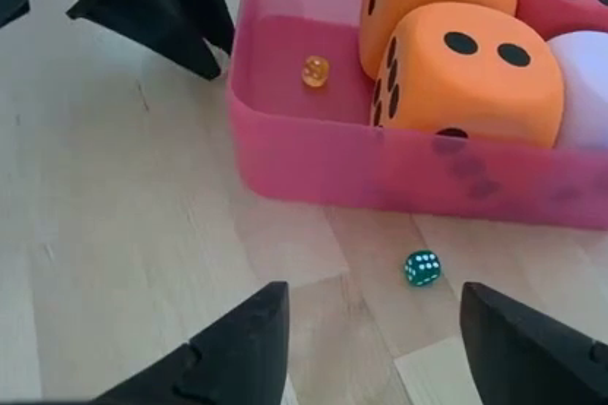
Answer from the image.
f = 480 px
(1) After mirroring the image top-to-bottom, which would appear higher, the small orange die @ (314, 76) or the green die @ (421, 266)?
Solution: the green die
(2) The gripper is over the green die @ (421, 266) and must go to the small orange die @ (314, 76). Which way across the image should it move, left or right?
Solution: left
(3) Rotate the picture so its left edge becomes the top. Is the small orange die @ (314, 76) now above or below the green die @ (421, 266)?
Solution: above
